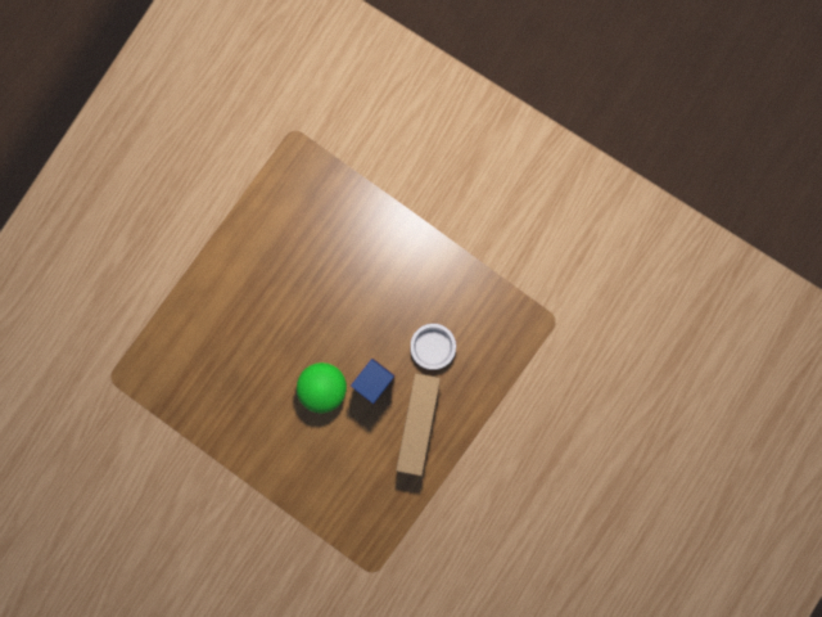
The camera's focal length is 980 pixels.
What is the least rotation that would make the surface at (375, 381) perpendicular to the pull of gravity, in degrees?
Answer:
0
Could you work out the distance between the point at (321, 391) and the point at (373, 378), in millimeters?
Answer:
61
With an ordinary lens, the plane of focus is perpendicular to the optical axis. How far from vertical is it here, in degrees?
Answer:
87
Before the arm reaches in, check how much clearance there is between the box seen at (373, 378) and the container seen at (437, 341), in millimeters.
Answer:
29
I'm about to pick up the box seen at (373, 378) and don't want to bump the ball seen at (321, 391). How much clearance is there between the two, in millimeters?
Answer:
7
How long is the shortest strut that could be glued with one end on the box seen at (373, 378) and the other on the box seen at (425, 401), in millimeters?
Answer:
22
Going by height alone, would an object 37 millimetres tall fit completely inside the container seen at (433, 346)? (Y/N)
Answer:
N
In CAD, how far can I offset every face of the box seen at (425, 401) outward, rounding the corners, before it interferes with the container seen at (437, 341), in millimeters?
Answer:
8
